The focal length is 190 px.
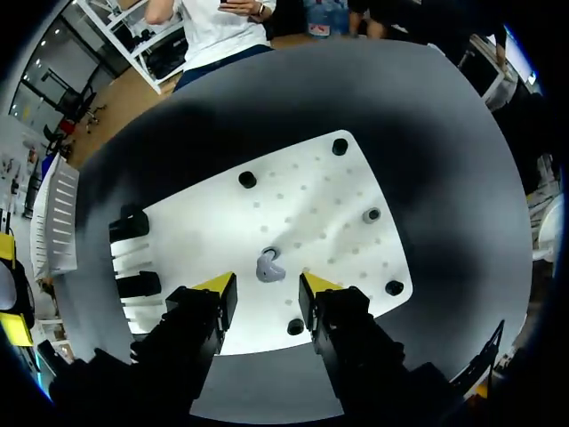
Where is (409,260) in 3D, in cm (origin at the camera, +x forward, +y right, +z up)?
(12.5, 11.5, -4.5)

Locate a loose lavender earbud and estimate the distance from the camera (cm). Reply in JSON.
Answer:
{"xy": [268, 265], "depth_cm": 11.1}

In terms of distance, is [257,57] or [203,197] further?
[257,57]

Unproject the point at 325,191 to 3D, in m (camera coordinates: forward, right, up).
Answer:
(0.143, 0.040, 0.012)

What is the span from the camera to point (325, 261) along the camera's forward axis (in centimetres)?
13.1

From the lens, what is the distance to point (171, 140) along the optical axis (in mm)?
193

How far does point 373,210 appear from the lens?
0.126 meters

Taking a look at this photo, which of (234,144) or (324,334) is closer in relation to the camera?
(324,334)

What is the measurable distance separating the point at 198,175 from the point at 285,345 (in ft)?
0.568

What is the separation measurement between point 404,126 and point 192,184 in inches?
8.97

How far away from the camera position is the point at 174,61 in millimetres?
1102

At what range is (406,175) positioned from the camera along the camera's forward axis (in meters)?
0.141

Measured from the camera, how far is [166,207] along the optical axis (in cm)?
16.4

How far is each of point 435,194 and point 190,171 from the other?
24.5 centimetres

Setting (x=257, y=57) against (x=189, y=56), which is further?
(x=189, y=56)

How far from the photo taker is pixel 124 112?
1.445 meters

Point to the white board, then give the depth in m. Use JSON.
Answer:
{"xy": [311, 205], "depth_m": 0.142}

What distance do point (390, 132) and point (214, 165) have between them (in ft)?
0.587

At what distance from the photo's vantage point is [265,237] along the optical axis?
0.469ft
